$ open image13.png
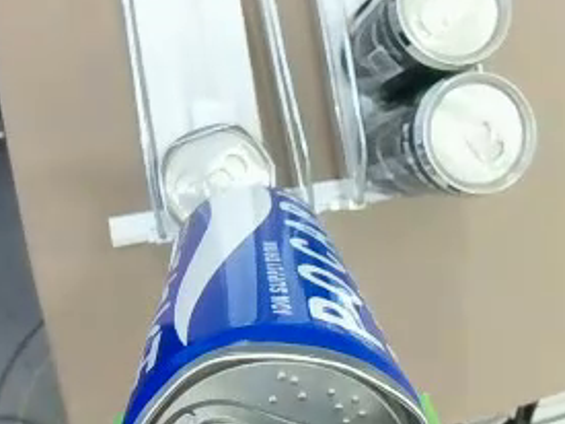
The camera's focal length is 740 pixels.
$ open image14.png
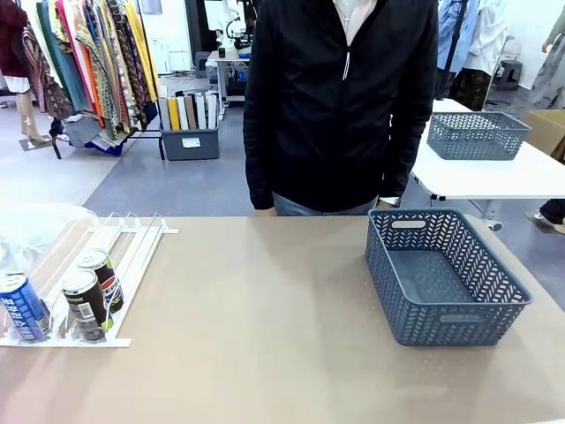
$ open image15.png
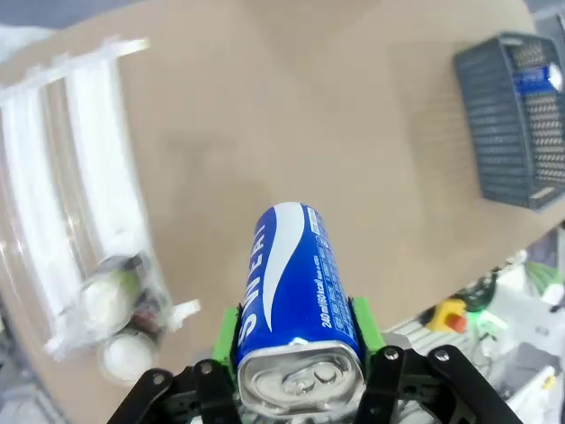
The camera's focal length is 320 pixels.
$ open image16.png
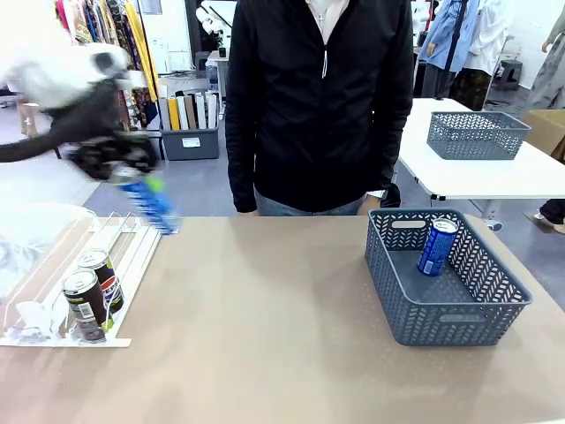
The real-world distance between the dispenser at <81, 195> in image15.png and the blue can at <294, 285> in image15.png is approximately 36 centimeters.
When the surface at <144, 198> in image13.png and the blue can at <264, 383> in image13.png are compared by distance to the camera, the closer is the blue can at <264, 383> in image13.png.
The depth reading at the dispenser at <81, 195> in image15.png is 37 centimeters.
